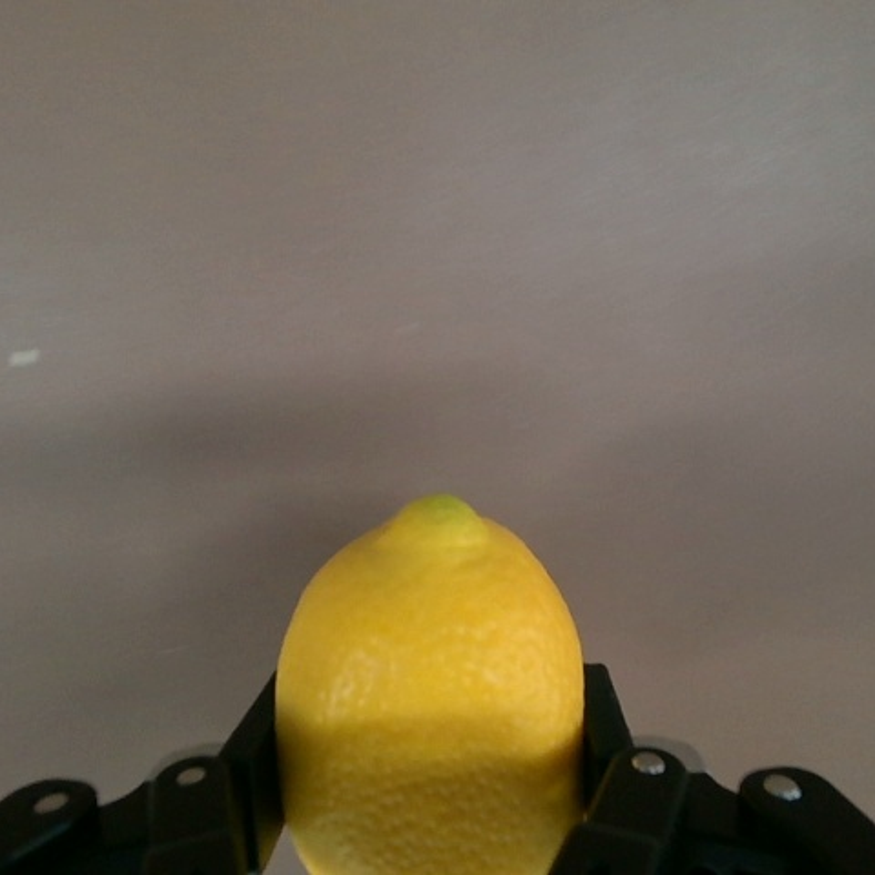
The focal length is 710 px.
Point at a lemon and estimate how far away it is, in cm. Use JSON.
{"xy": [431, 682], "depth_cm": 11.1}
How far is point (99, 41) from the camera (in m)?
0.220
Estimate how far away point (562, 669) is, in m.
0.124
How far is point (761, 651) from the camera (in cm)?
27.0
